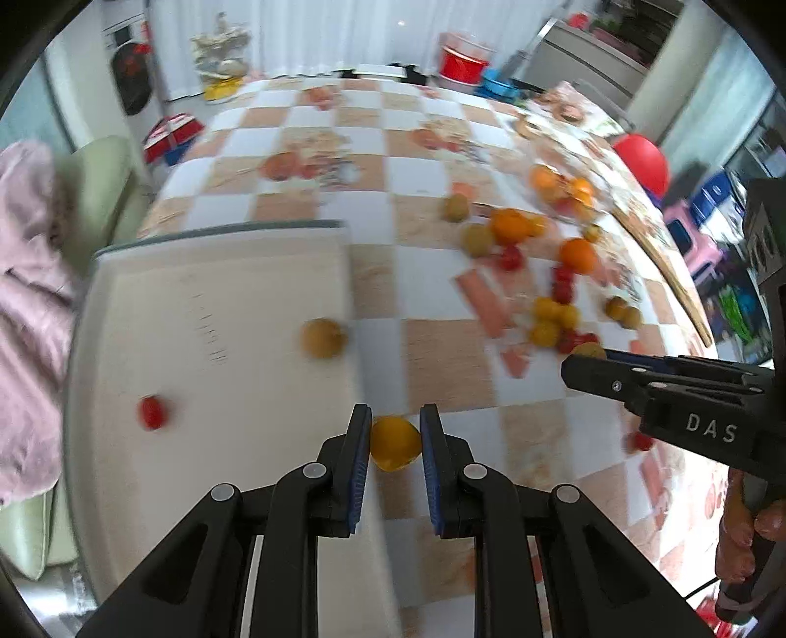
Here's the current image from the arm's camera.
(1) If I stand where the camera is, which way do I move my hand to go from the red cherry tomato at (153,412) to the tan fruit at (322,339), left or right?
Solution: Right.
(2) After turning the image a quarter turn clockwise, would the red cherry tomato at (153,412) sit above or below the tan fruit at (322,339)?
Solution: Above.
(3) Which side of centre would the white tray at (221,295) appear on in a copy of this photo wrongly mirrored left-to-right twice, left or right?
Solution: Left.
(4) If paint floods the photo upward from the bottom, does the yellow tomato at (394,443) stay clear of it longer than the tan fruit at (322,339)?
Solution: No.
